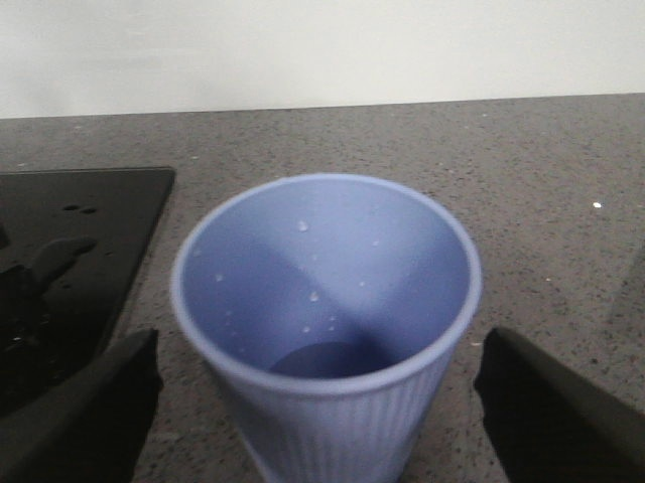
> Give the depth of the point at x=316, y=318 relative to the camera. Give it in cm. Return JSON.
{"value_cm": 19.9}
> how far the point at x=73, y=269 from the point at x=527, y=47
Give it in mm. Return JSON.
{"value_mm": 393}
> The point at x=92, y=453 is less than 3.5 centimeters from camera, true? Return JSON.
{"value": false}
